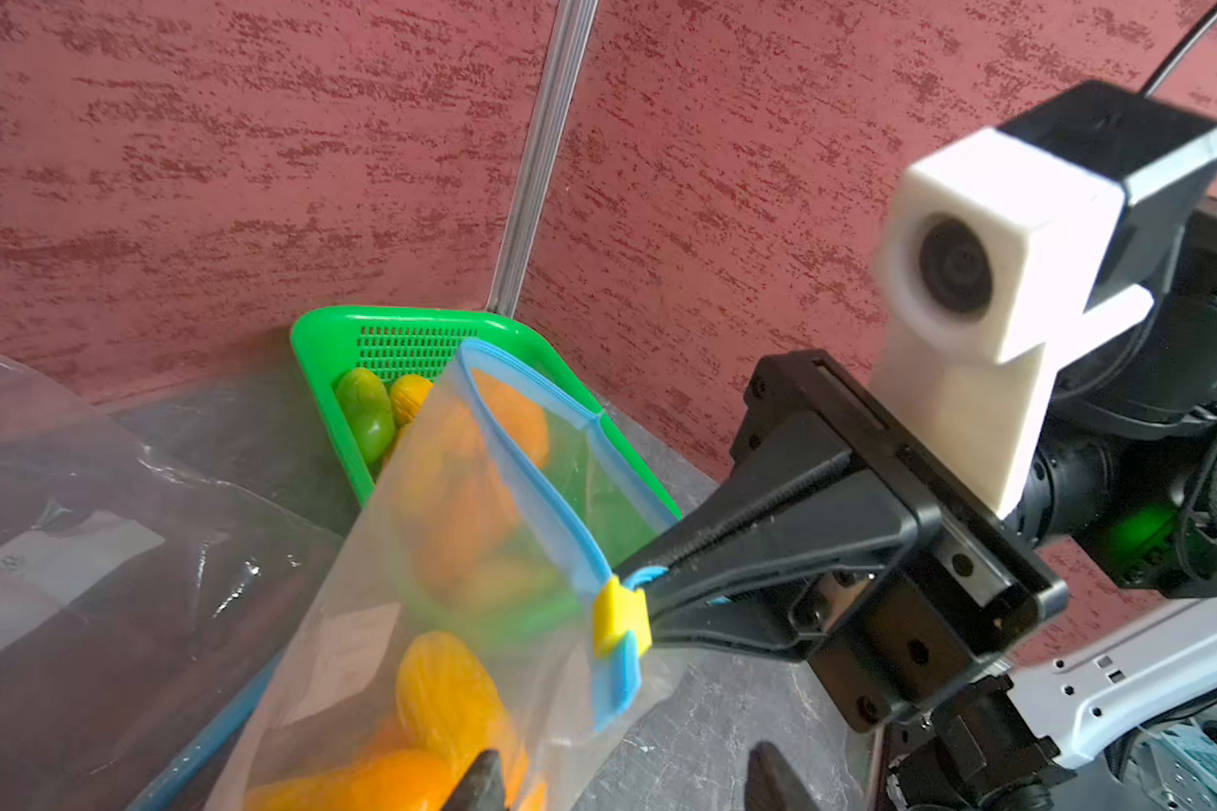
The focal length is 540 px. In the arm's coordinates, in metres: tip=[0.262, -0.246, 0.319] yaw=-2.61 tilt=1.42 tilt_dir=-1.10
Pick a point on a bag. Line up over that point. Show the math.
Bag: at (90, 592)
Spot straight below the gripper: below the image
Error right in the image ≈ -0.269 m
Error up in the image ≈ 0.199 m
Image right, in the arm's axes = (cos(yaw), sin(yaw)) = (cos(-2.61), sin(-2.61)) = (-0.862, -0.507)
Image up, in the arm's axes = (-sin(yaw), cos(yaw)) = (0.507, -0.862)
Move = error right × image right + error up × image up = -0.269 × (-0.862, -0.507) + 0.199 × (0.507, -0.862) = (0.333, -0.035) m
Goal = tip + move = (0.262, -0.246) + (0.333, -0.035) = (0.595, -0.281) m
Distance to move = √(0.333² + (-0.035)²) = 0.335 m
Lined up before moving (within 0.02 m)? 0.335 ≥ 0.02, so no
